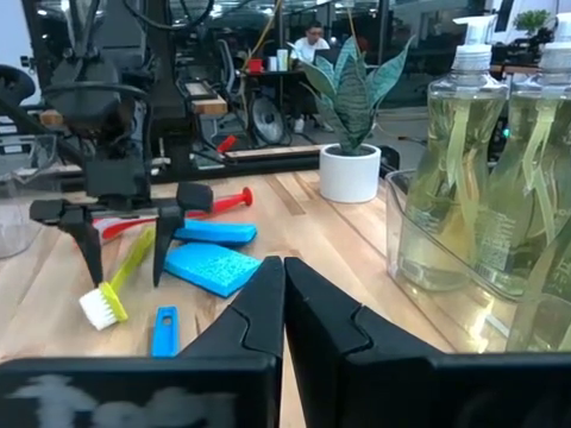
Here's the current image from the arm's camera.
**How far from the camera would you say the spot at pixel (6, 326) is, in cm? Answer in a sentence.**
From the viewpoint of this photo, the spot at pixel (6, 326) is 34.1 centimeters away.

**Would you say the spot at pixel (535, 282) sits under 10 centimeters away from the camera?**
no

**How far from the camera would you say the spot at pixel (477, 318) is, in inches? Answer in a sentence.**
The spot at pixel (477, 318) is at a depth of 14.5 inches.

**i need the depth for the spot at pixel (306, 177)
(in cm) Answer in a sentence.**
Seen from the camera, the spot at pixel (306, 177) lies at a depth of 72.9 centimeters.

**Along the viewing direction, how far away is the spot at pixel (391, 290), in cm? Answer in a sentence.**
Looking through the camera, the spot at pixel (391, 290) is about 40.6 centimeters away.

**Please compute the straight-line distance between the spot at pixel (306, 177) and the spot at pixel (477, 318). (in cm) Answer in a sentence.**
A string stretched from the spot at pixel (306, 177) to the spot at pixel (477, 318) would measure 42.0 centimeters.

